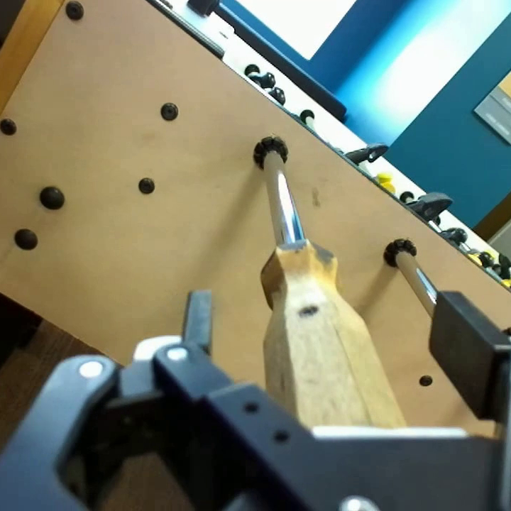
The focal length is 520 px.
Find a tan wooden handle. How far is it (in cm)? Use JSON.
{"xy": [328, 384], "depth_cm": 13.5}
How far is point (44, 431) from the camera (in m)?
0.093
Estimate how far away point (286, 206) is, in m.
0.295
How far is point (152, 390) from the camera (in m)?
0.115
